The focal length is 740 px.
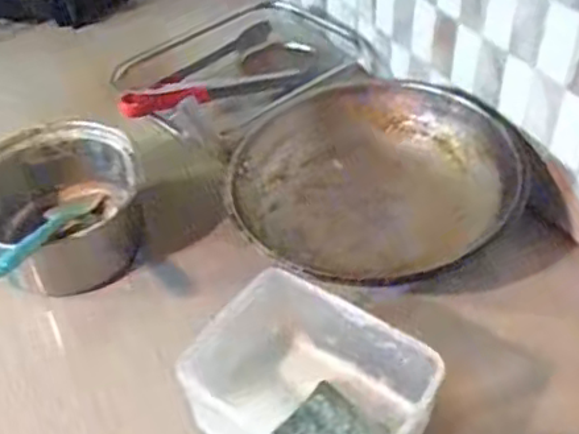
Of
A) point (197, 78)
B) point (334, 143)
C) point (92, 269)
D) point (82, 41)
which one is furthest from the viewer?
point (82, 41)

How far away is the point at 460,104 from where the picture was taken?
0.754 m

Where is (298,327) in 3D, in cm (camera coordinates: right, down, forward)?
(0.7, 9.4, 64.2)

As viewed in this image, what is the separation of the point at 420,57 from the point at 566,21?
0.215 meters

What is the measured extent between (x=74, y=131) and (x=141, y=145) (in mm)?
88

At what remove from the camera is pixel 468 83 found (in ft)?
2.517

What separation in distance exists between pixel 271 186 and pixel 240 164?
0.136 feet

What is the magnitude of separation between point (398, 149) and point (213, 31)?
0.327 metres

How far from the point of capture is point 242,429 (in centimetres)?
50.9

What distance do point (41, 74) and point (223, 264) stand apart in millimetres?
478

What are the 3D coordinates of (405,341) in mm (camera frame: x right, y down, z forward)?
(85, 91, 556)

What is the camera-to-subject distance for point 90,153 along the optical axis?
31.44 inches

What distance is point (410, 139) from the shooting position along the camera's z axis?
795 mm

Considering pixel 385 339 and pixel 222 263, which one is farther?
pixel 222 263

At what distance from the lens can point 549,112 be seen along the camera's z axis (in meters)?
0.690

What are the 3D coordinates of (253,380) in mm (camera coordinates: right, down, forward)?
(-30, 134, 619)

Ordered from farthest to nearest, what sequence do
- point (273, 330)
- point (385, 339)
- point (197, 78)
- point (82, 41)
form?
point (82, 41)
point (197, 78)
point (273, 330)
point (385, 339)

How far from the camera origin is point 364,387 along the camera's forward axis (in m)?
0.596

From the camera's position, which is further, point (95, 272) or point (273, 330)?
point (95, 272)

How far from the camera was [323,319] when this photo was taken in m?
0.636

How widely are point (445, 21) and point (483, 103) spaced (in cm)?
9.5

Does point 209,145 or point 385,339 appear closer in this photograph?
point 385,339

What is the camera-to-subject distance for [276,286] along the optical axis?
607 mm
